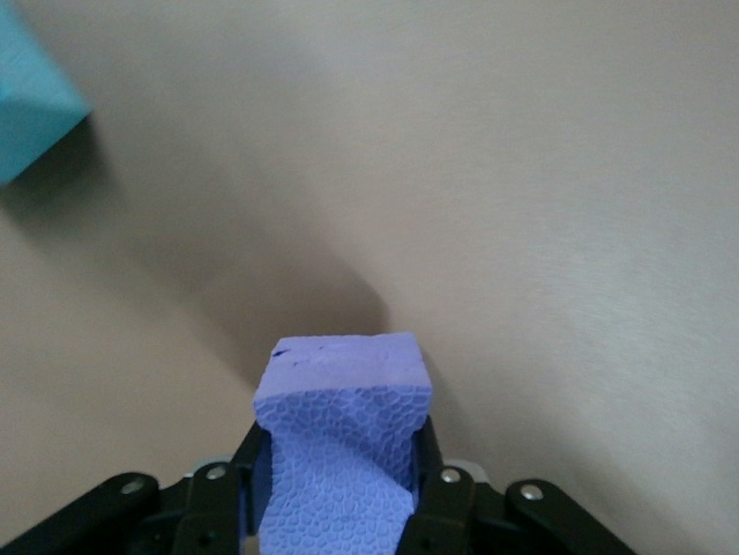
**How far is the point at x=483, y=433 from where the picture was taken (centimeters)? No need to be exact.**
The point at x=483, y=433 sits about 23cm away.

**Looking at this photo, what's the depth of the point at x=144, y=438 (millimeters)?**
It's 250mm away.

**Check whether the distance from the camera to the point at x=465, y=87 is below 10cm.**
No.

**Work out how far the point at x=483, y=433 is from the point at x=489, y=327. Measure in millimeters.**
Roughly 57mm.

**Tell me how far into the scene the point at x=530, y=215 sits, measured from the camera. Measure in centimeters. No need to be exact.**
I'd estimate 21cm.

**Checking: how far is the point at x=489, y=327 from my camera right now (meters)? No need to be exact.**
I'd say 0.22m.

